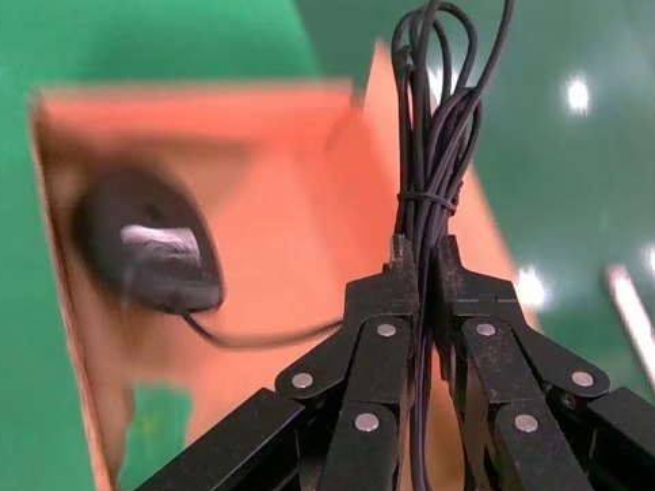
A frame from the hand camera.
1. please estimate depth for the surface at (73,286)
315 mm
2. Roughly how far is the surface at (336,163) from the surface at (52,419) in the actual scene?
233 mm
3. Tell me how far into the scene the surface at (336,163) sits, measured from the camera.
418 mm
